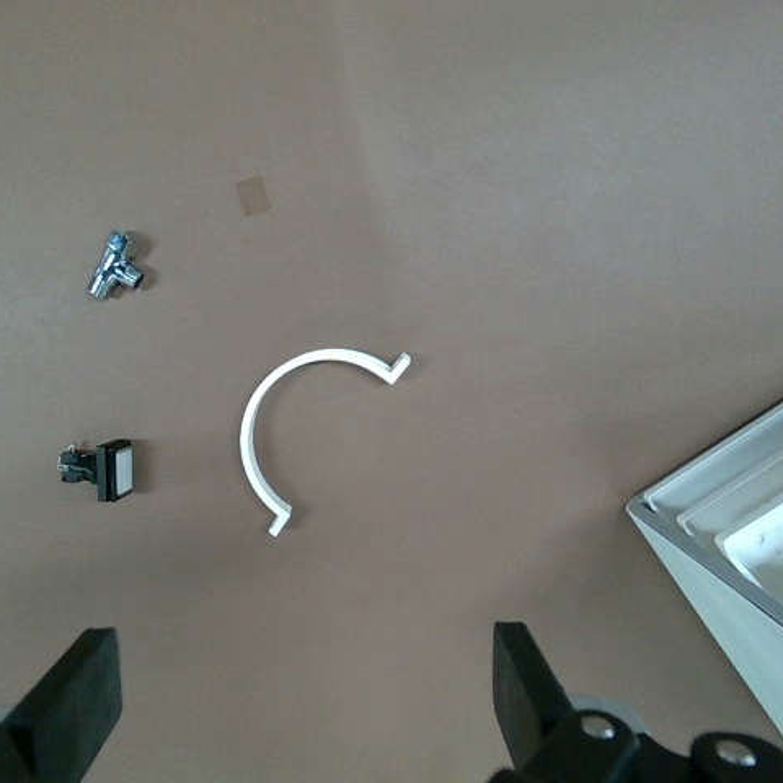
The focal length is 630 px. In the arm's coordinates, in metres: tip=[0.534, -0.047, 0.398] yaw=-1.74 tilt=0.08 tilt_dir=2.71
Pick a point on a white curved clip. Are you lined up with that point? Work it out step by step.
White curved clip: pixel (389, 374)
Going straight down, the gripper lands at: (346, 395)
Offset right in the image ≈ 0.037 m
Offset up in the image ≈ 0.021 m
Image right, in the arm's axes = (cos(yaw), sin(yaw)) = (cos(-1.74), sin(-1.74)) = (-0.168, -0.986)
Image up, in the arm's axes = (-sin(yaw), cos(yaw)) = (0.986, -0.168)
Move = offset right × image right + offset up × image up = 0.037 × (-0.168, -0.986) + 0.021 × (0.986, -0.168) = (0.014, -0.040) m
New position = tip + move = (0.534, -0.047) + (0.014, -0.040) = (0.548, -0.087) m
Length of the move = √(0.014² + (-0.040)²) = 0.042 m
Lined up (within 0.02 m)? 0.042 ≥ 0.02, so no
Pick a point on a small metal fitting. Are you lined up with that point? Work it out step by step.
Small metal fitting: pixel (113, 269)
Going straight down, the gripper lands at: (346, 395)
Offset right in the image ≈ -0.193 m
Offset up in the image ≈ 0.114 m
Image right, in the arm's axes = (cos(yaw), sin(yaw)) = (cos(-1.74), sin(-1.74)) = (-0.168, -0.986)
Image up, in the arm's axes = (-sin(yaw), cos(yaw)) = (0.986, -0.168)
Move = offset right × image right + offset up × image up = -0.193 × (-0.168, -0.986) + 0.114 × (0.986, -0.168) = (0.145, 0.171) m
New position = tip + move = (0.534, -0.047) + (0.145, 0.171) = (0.679, 0.124) m
Length of the move = √(0.145² + 0.171²) = 0.224 m
Lined up (within 0.02 m)? 0.224 ≥ 0.02, so no
